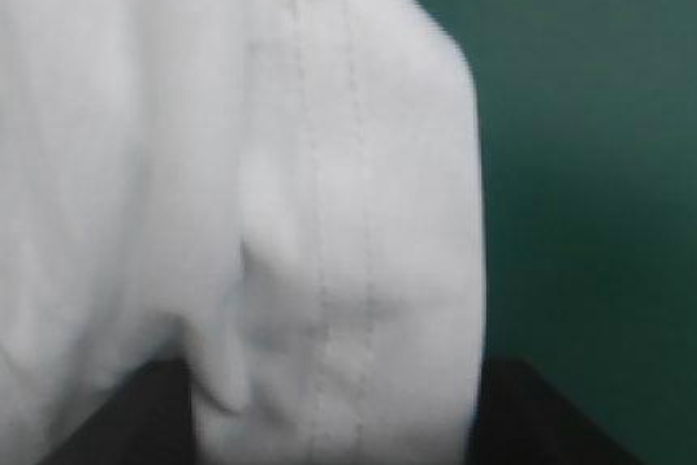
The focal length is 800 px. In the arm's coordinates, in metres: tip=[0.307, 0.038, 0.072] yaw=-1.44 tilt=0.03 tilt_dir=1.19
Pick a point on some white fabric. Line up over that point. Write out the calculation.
White fabric: at (132, 115)
Spot straight below the gripper: (331, 417)
Gap right in the picture ≈ -0.026 m
Gap up in the picture ≈ 0.048 m
Picture right, in the arm's axes = (cos(yaw), sin(yaw)) = (cos(-1.44), sin(-1.44)) = (0.130, -0.991)
Picture up, in the arm's axes = (-sin(yaw), cos(yaw)) = (0.991, 0.130)
Move = gap right × picture right + gap up × picture up = -0.026 × (0.130, -0.991) + 0.048 × (0.991, 0.130) = (0.044, 0.032) m
New position = tip + move = (0.307, 0.038) + (0.044, 0.032) = (0.351, 0.070) m
Length of the move = √(0.044² + 0.032²) = 0.054 m
Lined up before moving (within 0.02 m)? 0.054 ≥ 0.02, so no
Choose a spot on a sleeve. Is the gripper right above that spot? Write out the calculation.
Sleeve: at (350, 373)
Spot straight below the gripper: (331, 417)
Gap right in the picture ≈ 0.004 m
Gap up in the picture ≈ 0.012 m
Picture right, in the arm's axes = (cos(yaw), sin(yaw)) = (cos(-1.44), sin(-1.44)) = (0.130, -0.991)
Picture up, in the arm's axes = (-sin(yaw), cos(yaw)) = (0.991, 0.130)
Move = gap right × picture right + gap up × picture up = 0.004 × (0.130, -0.991) + 0.012 × (0.991, 0.130) = (0.012, -0.002) m
New position = tip + move = (0.307, 0.038) + (0.012, -0.002) = (0.319, 0.036) m
Length of the move = √(0.012² + (-0.002)²) = 0.012 m
Lined up (within 0.02 m)? 0.012 < 0.02, so yes
